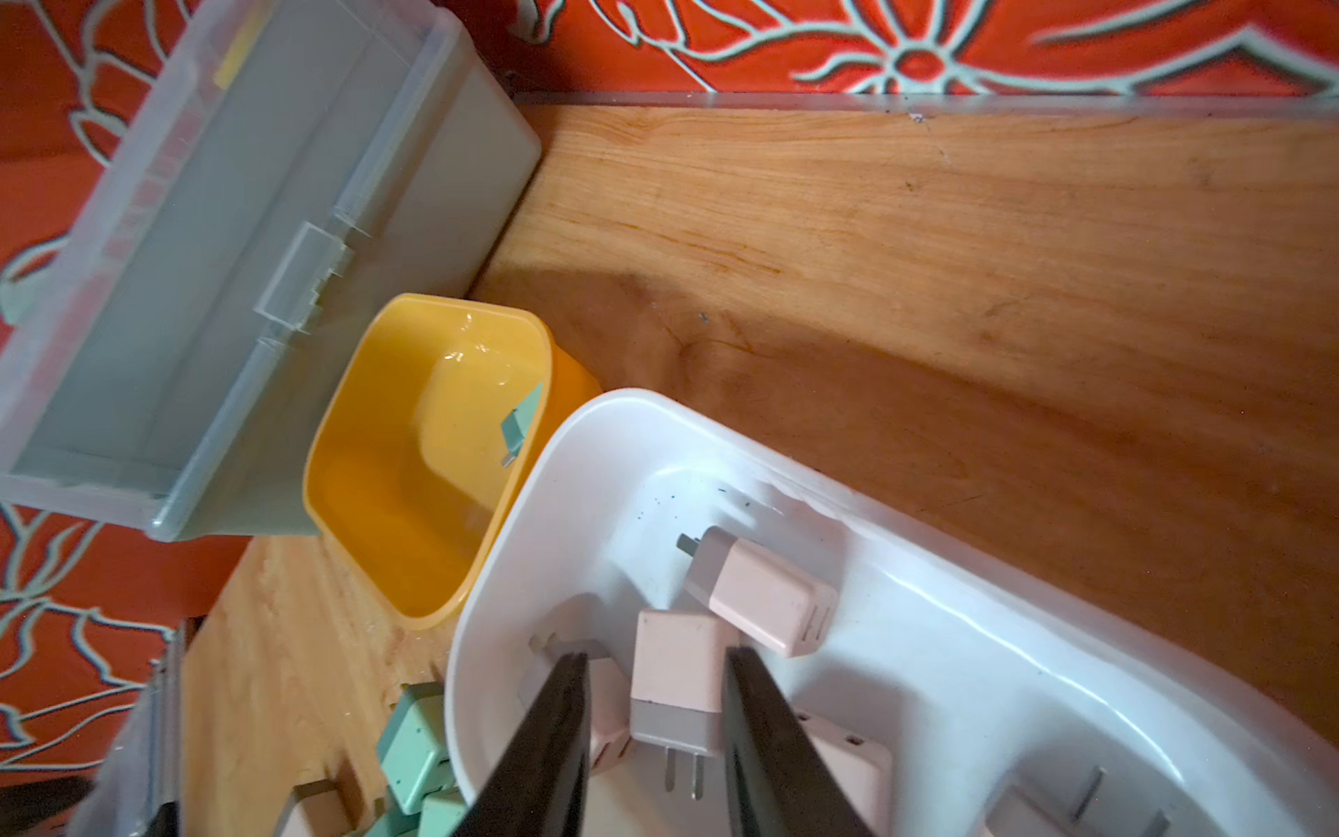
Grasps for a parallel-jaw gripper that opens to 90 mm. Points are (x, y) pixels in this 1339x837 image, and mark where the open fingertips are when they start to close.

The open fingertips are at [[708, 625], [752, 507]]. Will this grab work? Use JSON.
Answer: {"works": true}

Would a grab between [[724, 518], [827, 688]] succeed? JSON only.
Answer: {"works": true}

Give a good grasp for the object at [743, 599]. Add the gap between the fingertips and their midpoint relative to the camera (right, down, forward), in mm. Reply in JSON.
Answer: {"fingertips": [[748, 649], [799, 531]], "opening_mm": 48, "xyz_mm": [48, 68, 189]}

